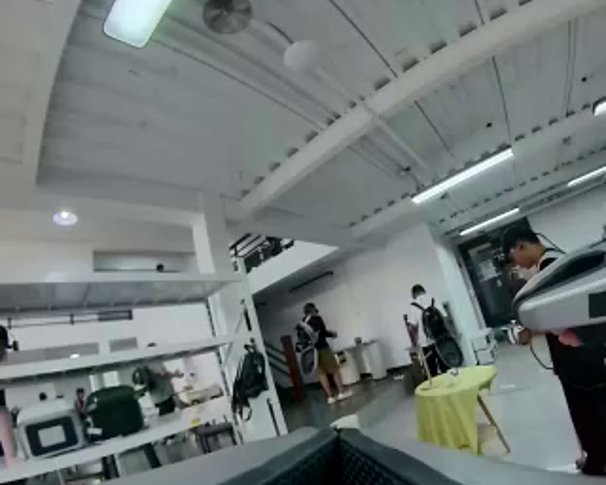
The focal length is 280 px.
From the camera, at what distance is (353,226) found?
448.7 cm

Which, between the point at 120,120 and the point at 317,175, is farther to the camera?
the point at 317,175

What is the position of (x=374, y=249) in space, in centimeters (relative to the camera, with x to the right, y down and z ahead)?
(130.5, 10.7, 517.7)

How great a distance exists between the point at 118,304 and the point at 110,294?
294 mm

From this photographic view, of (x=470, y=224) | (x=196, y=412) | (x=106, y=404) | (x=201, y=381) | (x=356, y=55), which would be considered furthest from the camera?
(x=470, y=224)

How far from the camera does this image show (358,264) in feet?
17.75

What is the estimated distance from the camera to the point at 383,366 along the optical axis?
4.80 m

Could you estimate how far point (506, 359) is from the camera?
369.7 cm

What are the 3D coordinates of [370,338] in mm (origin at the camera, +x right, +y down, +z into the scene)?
(1258, 1794, 5072)

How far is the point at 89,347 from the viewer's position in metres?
5.57

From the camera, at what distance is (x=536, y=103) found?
7.732 ft

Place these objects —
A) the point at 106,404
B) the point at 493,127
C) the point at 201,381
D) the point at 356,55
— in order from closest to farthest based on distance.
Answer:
the point at 106,404
the point at 356,55
the point at 493,127
the point at 201,381

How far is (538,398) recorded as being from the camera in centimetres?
199.9

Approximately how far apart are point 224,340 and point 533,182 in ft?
18.07

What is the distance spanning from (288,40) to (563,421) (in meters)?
3.20

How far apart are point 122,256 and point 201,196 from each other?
5282mm

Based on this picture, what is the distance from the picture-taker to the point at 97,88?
1456 mm

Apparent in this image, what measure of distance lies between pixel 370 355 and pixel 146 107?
15.958 ft

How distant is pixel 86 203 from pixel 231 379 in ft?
5.82

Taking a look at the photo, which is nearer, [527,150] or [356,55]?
[356,55]

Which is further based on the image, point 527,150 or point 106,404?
point 527,150

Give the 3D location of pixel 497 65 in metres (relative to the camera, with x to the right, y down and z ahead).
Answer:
(1.522, -1.510, 1.892)

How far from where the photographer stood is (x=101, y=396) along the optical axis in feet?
3.88
